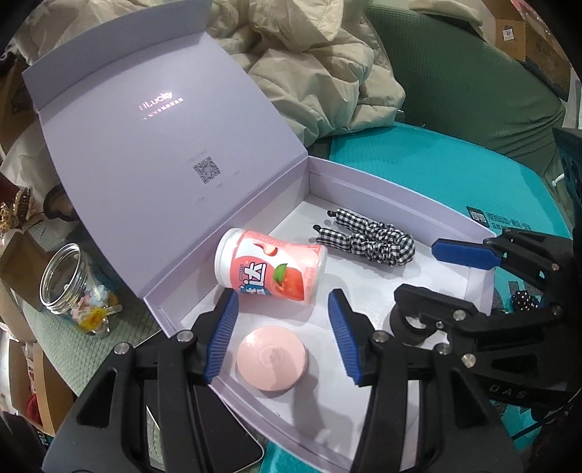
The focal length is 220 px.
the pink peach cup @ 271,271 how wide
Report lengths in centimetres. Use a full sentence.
Width-wise, the pink peach cup @ 271,271 comes in at 4.4 cm.
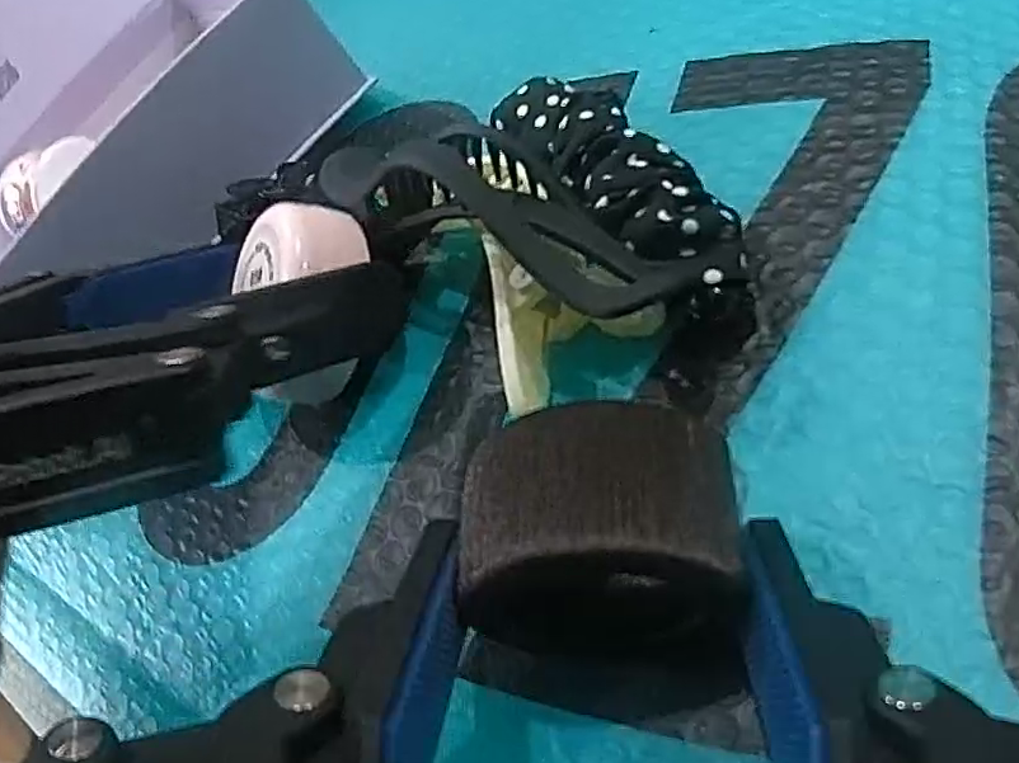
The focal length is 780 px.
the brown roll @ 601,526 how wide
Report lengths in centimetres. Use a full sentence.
Width-wise, the brown roll @ 601,526 comes in at 3.9 cm.
